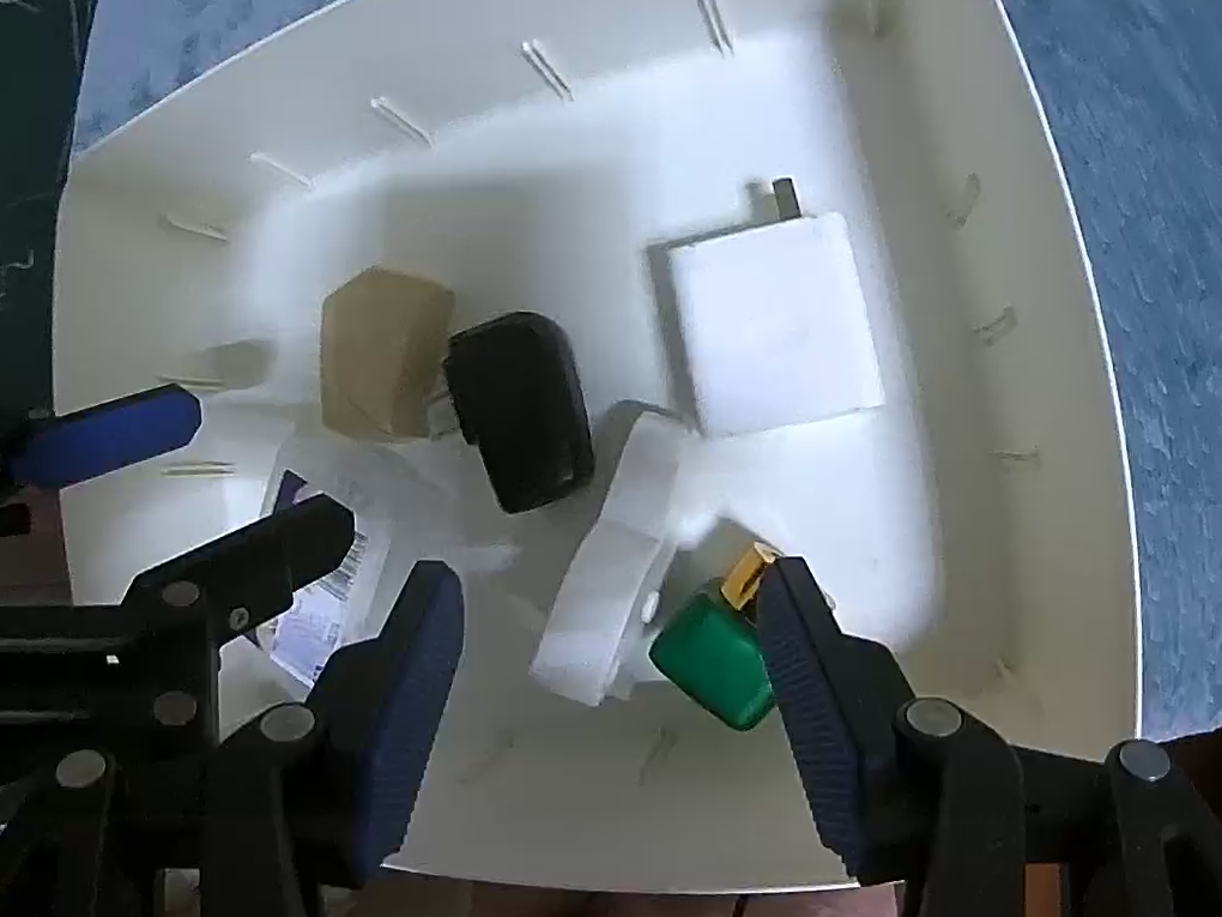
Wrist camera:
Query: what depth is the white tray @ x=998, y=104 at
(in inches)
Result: The white tray @ x=998, y=104 sits about 5.7in away.
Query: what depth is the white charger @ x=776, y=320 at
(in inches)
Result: The white charger @ x=776, y=320 sits about 7.6in away.
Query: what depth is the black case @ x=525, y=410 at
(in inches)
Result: The black case @ x=525, y=410 sits about 8.8in away.
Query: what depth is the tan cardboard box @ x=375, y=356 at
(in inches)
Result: The tan cardboard box @ x=375, y=356 sits about 9.4in away.
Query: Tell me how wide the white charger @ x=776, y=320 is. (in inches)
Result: Looks like 2.0in.
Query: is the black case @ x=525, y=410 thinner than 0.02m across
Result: no
